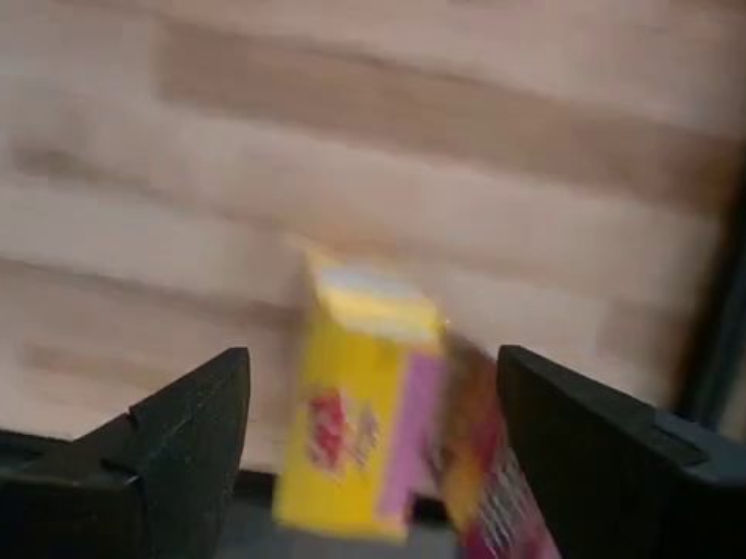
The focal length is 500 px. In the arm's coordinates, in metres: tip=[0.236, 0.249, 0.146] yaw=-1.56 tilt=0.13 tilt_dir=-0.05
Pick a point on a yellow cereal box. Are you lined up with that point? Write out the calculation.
Yellow cereal box: at (369, 390)
Where the gripper would land: (365, 324)
Error right in the image ≈ 0.002 m
Error up in the image ≈ -0.019 m
Image right, in the arm's axes = (cos(yaw), sin(yaw)) = (cos(-1.56), sin(-1.56)) = (0.011, -1.000)
Image up, in the arm's axes = (-sin(yaw), cos(yaw)) = (1.000, 0.011)
Move = error right * image right + error up * image up = 0.002 * (0.011, -1.000) + (-0.019) * (1.000, 0.011) = (-0.019, -0.002) m
New position = tip + move = (0.236, 0.249) + (-0.019, -0.002) = (0.217, 0.247) m
Distance to move = sqrt((-0.019)^2 + (-0.002)^2) = 0.019 m
Lined up (within 0.02 m)? 0.019 < 0.02, so yes
